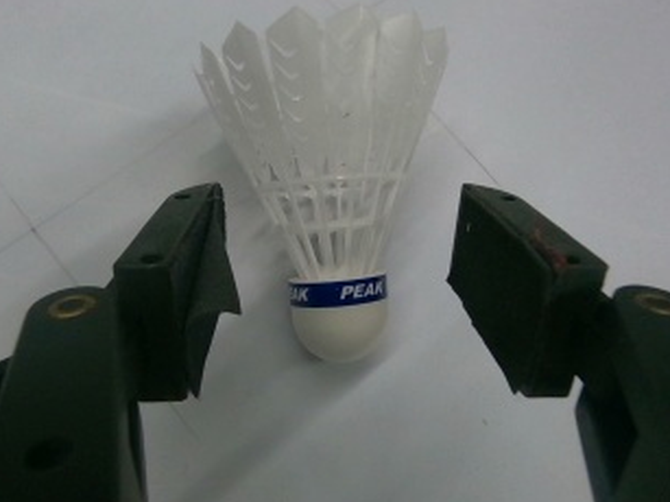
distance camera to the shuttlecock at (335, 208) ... 4.3 inches
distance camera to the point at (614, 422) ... 2.7 inches
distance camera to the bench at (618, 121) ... 6.7 inches
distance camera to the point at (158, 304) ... 3.0 inches
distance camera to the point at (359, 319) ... 4.5 inches
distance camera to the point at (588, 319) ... 3.1 inches
